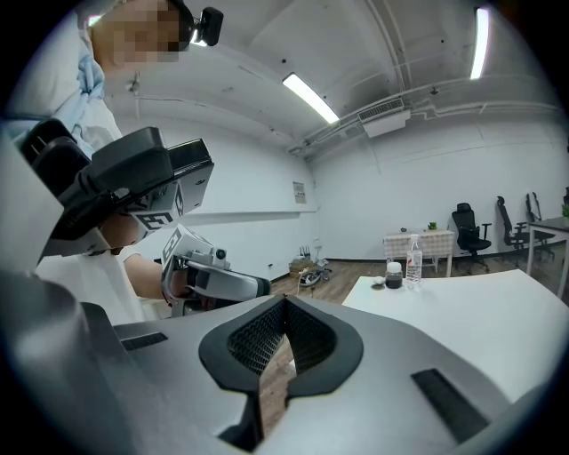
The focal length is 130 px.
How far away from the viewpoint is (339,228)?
327.2 centimetres

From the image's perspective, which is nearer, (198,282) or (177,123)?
(198,282)

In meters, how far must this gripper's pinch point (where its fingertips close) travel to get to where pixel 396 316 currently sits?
0.47

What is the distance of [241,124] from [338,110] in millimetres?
1960

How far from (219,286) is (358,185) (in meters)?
3.39

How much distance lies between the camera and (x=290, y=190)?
2.98 metres

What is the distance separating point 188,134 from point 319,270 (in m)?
3.34

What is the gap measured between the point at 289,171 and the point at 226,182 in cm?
158.5

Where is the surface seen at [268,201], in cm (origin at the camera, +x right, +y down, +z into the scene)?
(-32.6, -53.3, 253.2)

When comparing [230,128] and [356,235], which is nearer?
[230,128]

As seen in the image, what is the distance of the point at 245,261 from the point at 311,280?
3.963 ft

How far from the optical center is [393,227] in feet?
7.79

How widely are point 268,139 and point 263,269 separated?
2.69 metres

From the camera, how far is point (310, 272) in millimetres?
2613

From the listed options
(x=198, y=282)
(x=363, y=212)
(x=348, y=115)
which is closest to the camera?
(x=198, y=282)

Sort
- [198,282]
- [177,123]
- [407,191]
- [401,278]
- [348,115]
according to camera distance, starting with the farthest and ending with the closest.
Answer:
[407,191], [348,115], [177,123], [401,278], [198,282]

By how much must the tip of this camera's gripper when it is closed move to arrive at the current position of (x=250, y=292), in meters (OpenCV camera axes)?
(-0.028, 0.012, 0.020)

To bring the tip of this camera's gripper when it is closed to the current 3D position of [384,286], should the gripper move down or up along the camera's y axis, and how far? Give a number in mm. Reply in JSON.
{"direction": "down", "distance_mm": 205}

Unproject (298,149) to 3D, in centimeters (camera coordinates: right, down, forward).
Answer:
(32.1, -192.8, 297.4)

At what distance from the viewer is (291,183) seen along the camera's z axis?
3.02m

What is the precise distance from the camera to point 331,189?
3.31m

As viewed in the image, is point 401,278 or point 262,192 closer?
point 401,278

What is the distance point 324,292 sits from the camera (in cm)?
199.5

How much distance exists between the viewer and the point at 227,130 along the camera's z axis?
6.551 ft

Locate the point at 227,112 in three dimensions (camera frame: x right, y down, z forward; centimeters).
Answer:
(-88.7, -179.0, 157.6)

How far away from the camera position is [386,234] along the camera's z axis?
2.50m

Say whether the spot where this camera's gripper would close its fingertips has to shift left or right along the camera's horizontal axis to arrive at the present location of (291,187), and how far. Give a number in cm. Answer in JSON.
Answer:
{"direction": "right", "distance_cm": 14.8}
